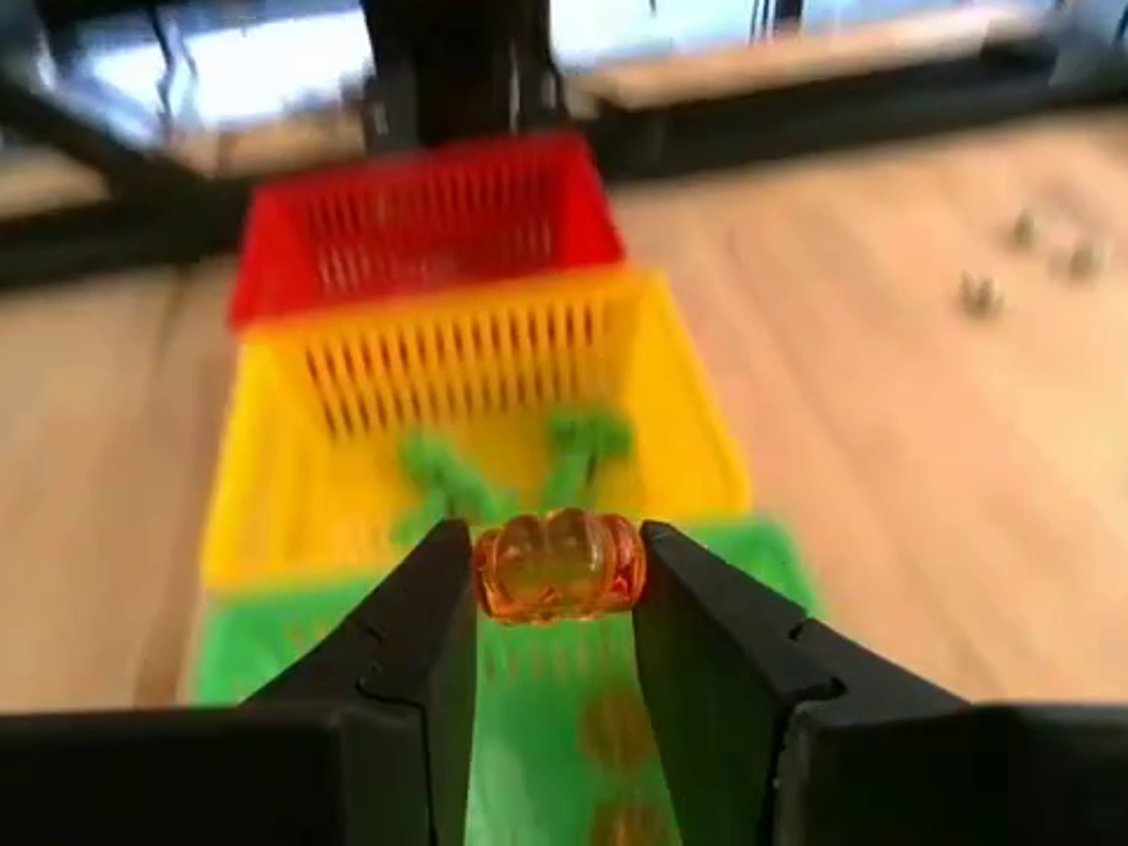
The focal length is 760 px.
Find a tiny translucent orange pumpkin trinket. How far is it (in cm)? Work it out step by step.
Position in the image: (558, 565)
Edge pixels: (555, 511), (563, 619)
Apparent span = √((563 - 555)² + (619 - 511)²) = 108 px
Physical span ≈ 1.4 cm
Distance = focal length · physical span / apparent span = 760 · 1.4 / 108 = 9.9 cm
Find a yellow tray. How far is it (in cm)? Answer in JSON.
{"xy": [459, 363], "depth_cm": 29.1}
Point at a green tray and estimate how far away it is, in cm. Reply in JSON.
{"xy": [567, 783], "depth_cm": 20.9}
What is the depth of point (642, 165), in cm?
42.0
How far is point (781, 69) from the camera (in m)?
0.507
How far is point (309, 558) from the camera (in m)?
0.265
